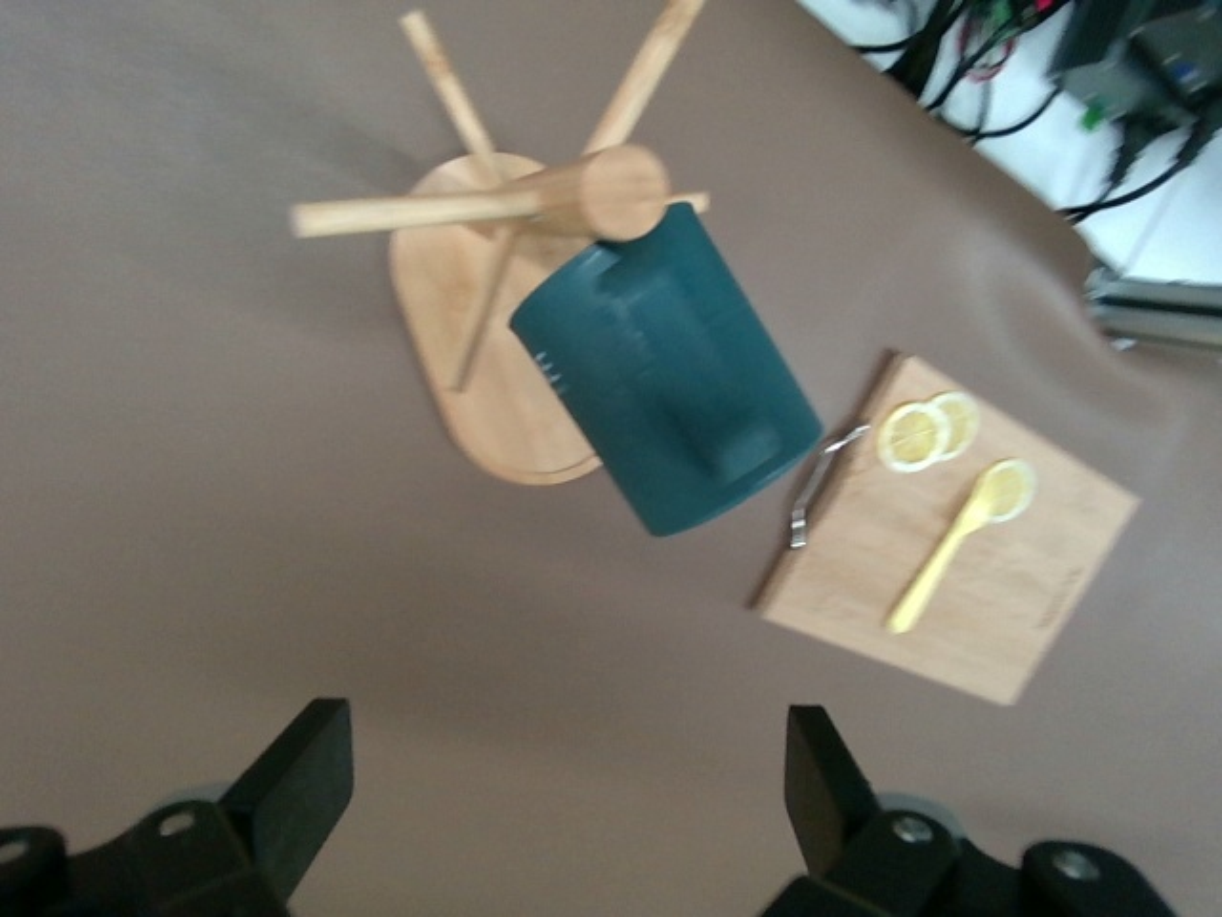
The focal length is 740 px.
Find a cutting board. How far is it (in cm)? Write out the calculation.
Location: (1016, 581)
Opposite edges: (877, 660), (1019, 422)
Size in pixels = √((1019 − 877)² + (660 − 422)²) = 277 px
True size ≈ 24.0 cm
Depth = focal length × true size / size in pixels = 740 × 24.0 / 277 = 64.1 cm
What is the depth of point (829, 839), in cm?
11.9
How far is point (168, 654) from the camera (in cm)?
47.9
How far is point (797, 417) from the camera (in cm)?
24.3
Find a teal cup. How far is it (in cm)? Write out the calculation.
Location: (642, 333)
Opposite edges: (589, 246), (740, 499)
Size in pixels = √((740 − 589)² + (499 − 246)²) = 295 px
True size ≈ 9.2 cm
Depth = focal length × true size / size in pixels = 740 × 9.2 / 295 = 23.1 cm
